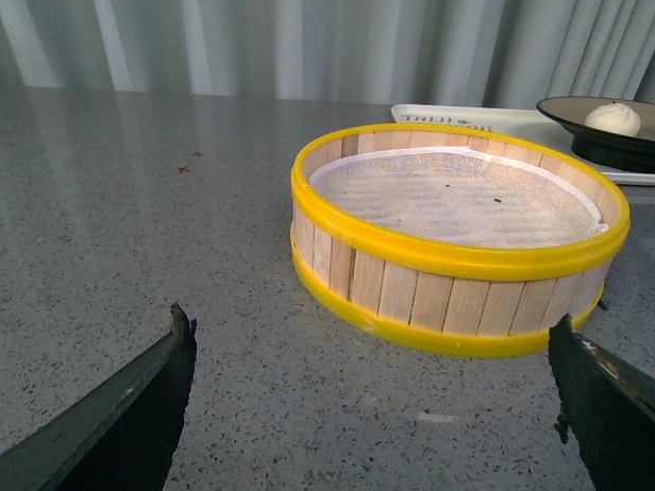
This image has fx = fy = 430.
Prompt: So which is further, the spot at pixel (53,452) or the spot at pixel (57,243)?
Response: the spot at pixel (57,243)

Prompt: Tell me the distance between the camera and the spot at pixel (566,276).
Response: 21.2 cm

Prompt: the spot at pixel (437,327) or the spot at pixel (563,84) nearer to camera
Response: the spot at pixel (437,327)

Prompt: depth of the spot at pixel (161,171)
Response: 43.7 cm

